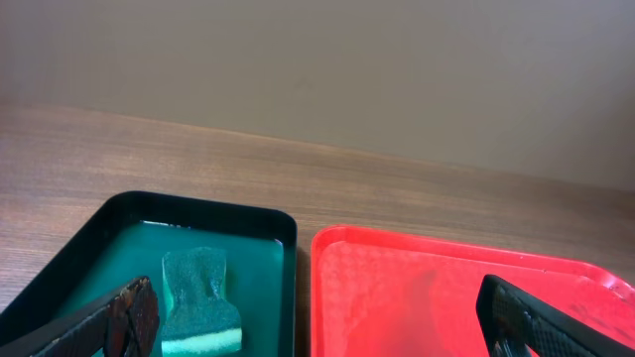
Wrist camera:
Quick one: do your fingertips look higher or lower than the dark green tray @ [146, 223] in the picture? lower
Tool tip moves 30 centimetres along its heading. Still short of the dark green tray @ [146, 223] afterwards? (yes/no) no
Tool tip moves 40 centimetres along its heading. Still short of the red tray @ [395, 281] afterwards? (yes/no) no
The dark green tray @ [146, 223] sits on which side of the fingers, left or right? left
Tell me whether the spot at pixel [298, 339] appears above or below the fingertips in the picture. below
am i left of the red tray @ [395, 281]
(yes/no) yes
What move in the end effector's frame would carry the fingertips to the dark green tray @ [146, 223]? left 18.3 centimetres, then down 12.0 centimetres, then forward 21.4 centimetres
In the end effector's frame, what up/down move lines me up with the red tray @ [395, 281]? down 17.9 centimetres
